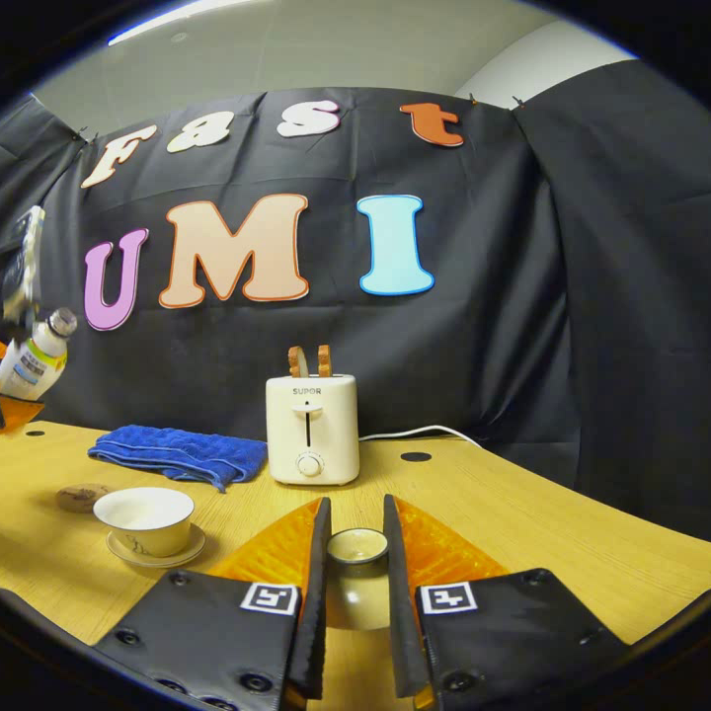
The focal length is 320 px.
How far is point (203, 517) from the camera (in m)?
0.297
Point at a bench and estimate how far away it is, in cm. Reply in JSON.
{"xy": [518, 533], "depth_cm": 24.2}
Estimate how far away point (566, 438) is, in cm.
62.3
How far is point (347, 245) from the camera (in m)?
0.749
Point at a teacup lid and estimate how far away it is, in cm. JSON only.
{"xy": [357, 568], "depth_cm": 9.8}
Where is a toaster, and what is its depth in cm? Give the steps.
Pixel: (312, 428)
Edge pixels: (267, 432), (357, 428)
Size in the image = √((357 − 267)² + (432 − 428)²) = 90 px
Actual size ≈ 12.8 cm
Distance from the camera = focal length × actual size ÷ size in the image = 320 × 12.8 ÷ 90 = 45.5 cm
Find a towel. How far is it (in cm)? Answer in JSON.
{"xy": [178, 454], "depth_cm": 43.6}
